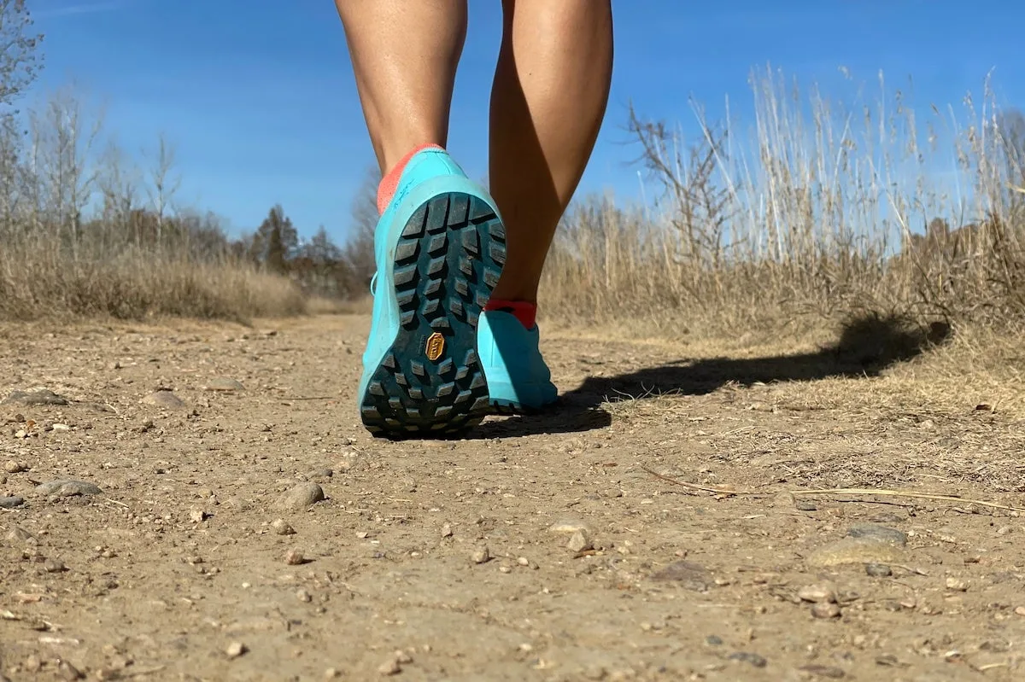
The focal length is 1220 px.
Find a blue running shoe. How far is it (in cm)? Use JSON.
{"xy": [430, 302], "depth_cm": 82.2}
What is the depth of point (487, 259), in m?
0.829
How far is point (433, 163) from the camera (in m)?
0.835
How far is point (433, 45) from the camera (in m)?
0.872
